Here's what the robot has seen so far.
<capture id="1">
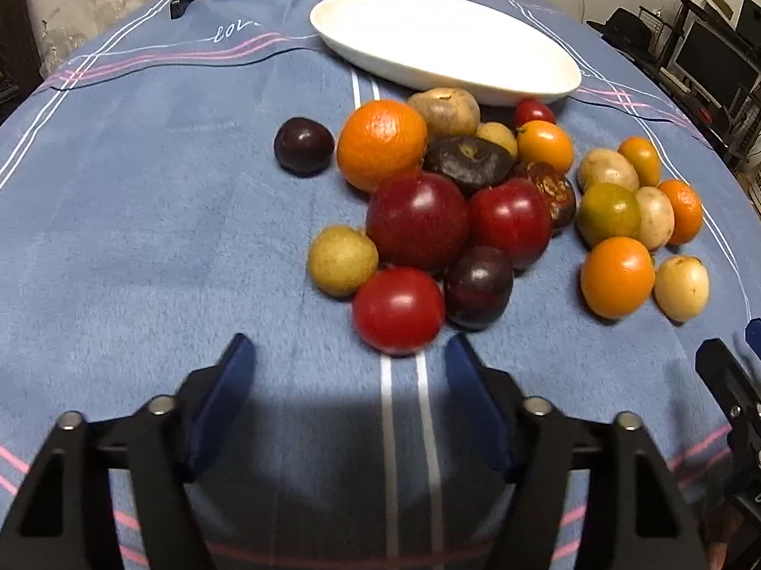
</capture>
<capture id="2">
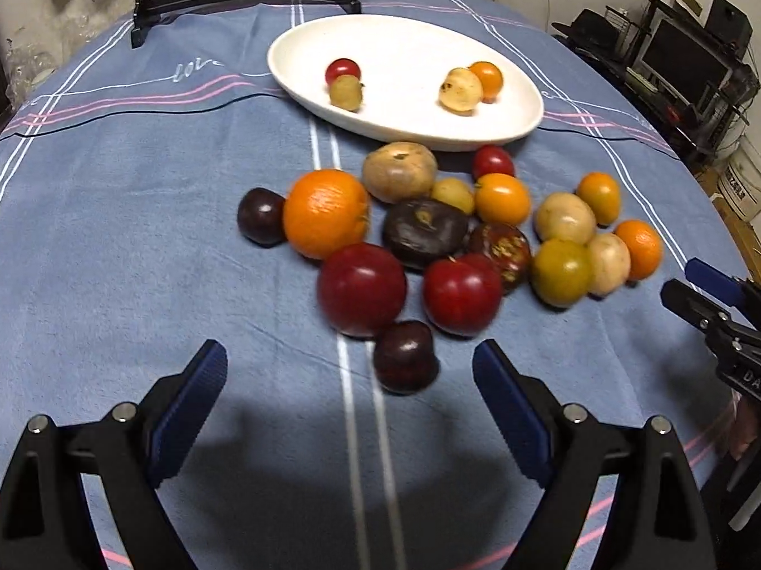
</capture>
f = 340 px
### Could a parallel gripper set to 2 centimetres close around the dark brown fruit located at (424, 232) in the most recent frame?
no

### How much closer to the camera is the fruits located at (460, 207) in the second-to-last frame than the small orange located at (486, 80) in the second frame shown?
14.6 centimetres

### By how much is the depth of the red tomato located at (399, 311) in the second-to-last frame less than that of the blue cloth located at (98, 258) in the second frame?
5.9 centimetres

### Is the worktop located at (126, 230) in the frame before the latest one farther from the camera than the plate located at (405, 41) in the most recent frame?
no

